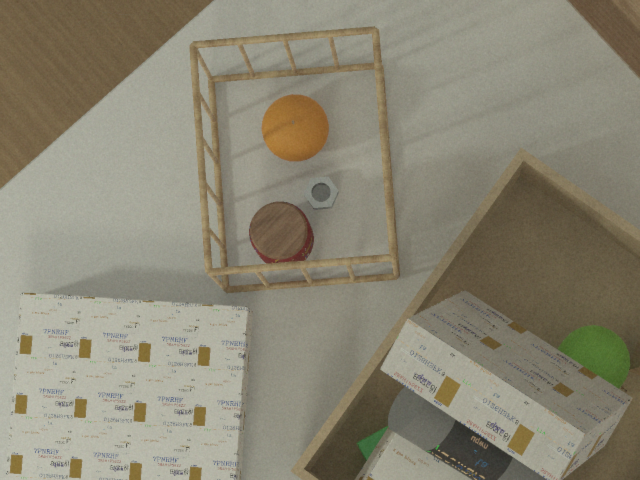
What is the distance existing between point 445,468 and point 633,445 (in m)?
0.220

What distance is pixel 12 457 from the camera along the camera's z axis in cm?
251.7

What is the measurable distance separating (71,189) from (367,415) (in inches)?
15.62

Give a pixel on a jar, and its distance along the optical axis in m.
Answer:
(281, 233), 2.497 m

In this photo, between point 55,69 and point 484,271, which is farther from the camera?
point 55,69

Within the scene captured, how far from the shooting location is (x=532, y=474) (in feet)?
7.961

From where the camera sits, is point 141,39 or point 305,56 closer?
point 305,56

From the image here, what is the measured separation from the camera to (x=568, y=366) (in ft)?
7.984

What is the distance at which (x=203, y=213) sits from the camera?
7.858 ft

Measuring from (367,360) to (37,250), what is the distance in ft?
1.215

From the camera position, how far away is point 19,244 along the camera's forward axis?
2607 millimetres

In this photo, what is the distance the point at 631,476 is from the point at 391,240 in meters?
0.389

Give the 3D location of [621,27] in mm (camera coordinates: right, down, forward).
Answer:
(331, -233, 2687)

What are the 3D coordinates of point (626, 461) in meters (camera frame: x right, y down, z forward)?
(0.319, 0.230, 2.548)

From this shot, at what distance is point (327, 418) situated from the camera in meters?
2.571

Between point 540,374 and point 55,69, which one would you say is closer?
point 540,374

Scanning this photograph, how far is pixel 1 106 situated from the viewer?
3.333 m

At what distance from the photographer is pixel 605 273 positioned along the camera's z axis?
2.571m

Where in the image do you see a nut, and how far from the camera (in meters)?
(326,203), 2.579 meters
